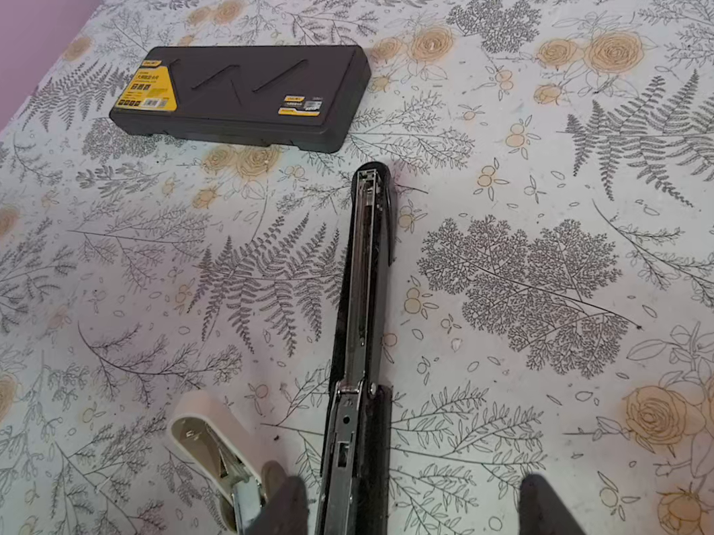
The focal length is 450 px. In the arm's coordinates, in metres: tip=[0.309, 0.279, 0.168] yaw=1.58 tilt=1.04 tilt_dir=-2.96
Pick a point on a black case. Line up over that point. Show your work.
Black case: at (252, 95)
Where the gripper would land: (495, 524)
Error right in the image ≈ -0.170 m
Error up in the image ≈ 0.297 m
Image right, in the arm's axes = (cos(yaw), sin(yaw)) = (cos(1.58), sin(1.58)) = (-0.009, 1.000)
Image up, in the arm's axes = (-sin(yaw), cos(yaw)) = (-1.000, -0.009)
Move = error right × image right + error up × image up = -0.170 × (-0.009, 1.000) + 0.297 × (-1.000, -0.009) = (-0.295, -0.173) m
New position = tip + move = (0.309, 0.279) + (-0.295, -0.173) = (0.014, 0.106) m
Distance to move = √((-0.295)² + (-0.173)²) = 0.342 m
Lined up before the move (within 0.02 m)? 0.342 ≥ 0.02, so no
